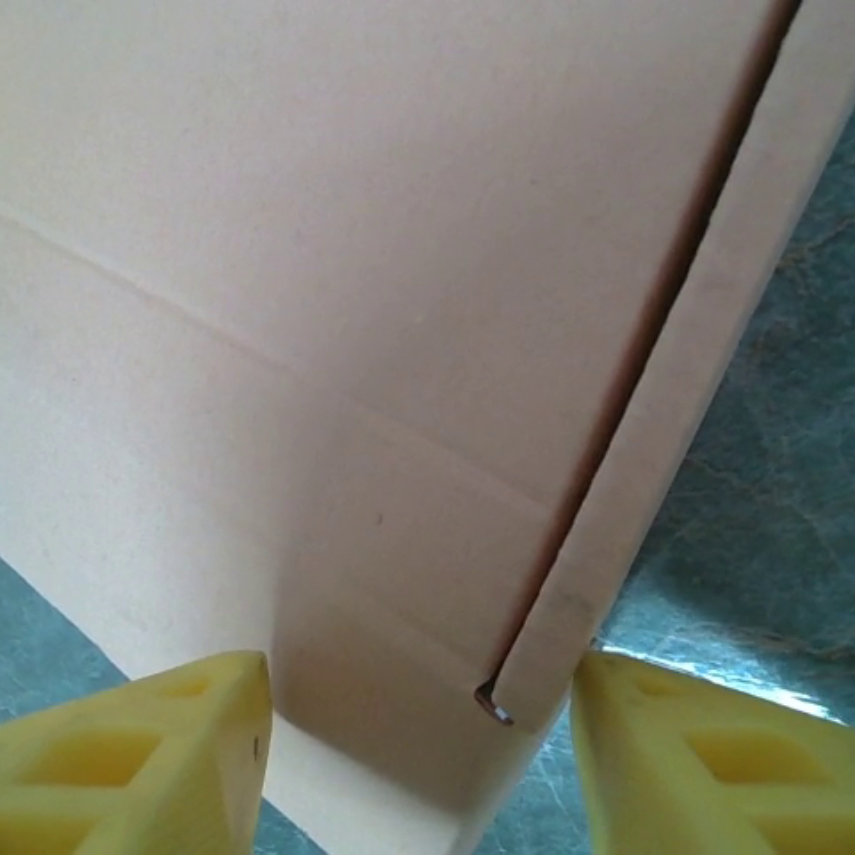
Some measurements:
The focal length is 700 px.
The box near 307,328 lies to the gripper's left.
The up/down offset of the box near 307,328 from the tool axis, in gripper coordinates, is 4.1 cm up.
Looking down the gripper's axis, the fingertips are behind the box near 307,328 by 1 inch.
